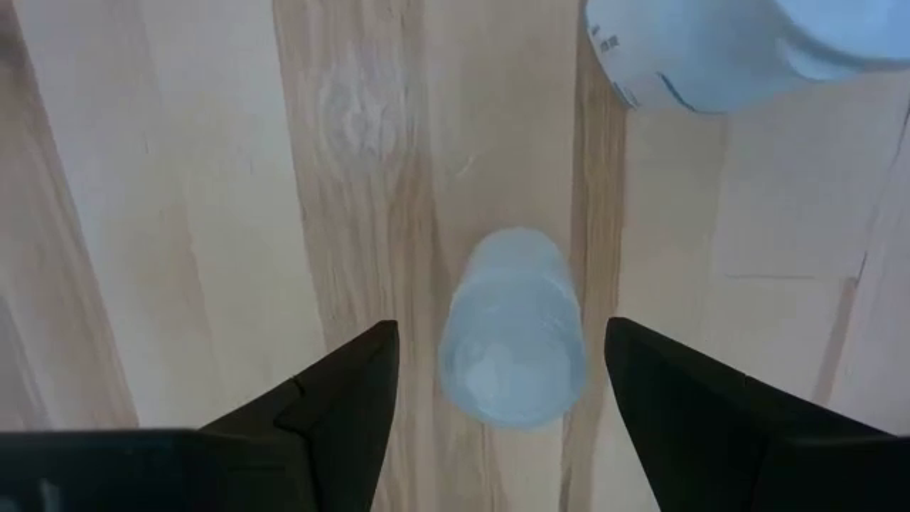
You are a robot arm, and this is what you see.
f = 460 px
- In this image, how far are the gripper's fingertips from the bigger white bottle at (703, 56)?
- 7.0 centimeters.
